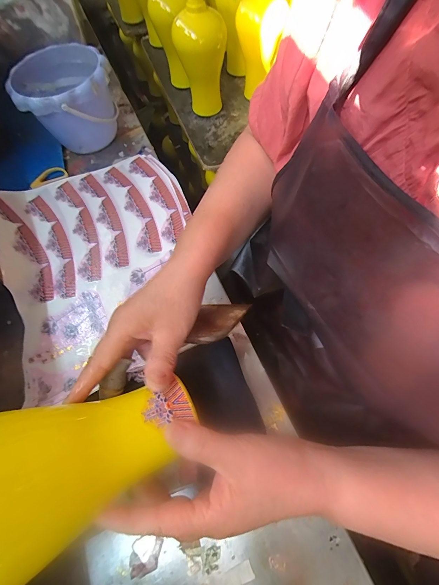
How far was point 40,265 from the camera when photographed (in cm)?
42.8

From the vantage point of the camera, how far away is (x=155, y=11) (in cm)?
63.7

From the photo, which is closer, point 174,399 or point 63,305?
point 174,399

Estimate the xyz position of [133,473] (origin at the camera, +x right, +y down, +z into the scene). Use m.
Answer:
(-0.063, 0.133, 0.208)

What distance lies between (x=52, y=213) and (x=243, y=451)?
46.8 cm

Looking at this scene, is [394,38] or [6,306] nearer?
[394,38]

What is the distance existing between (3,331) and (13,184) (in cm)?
33.8

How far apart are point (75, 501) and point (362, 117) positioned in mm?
311

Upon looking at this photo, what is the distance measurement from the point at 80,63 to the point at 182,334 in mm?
566

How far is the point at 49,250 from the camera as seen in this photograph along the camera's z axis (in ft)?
1.448

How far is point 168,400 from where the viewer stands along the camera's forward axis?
0.224 meters

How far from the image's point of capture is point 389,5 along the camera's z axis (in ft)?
0.487

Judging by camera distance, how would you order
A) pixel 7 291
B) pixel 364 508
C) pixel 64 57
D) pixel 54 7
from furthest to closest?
pixel 54 7 → pixel 64 57 → pixel 7 291 → pixel 364 508

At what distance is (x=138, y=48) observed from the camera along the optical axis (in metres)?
1.070

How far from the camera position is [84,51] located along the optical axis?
485 millimetres

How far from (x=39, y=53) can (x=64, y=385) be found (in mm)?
531

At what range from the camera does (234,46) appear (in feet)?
2.264

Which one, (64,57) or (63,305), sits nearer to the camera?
(63,305)

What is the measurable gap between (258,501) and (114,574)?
0.657 feet

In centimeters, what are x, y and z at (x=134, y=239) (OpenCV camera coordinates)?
(-12.9, -8.1, 43.4)

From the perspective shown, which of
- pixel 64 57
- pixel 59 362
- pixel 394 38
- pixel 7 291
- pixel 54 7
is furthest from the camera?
pixel 54 7

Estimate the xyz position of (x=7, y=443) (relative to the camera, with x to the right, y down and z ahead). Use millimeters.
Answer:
(-138, 99, 186)

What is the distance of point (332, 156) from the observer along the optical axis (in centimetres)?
18.2
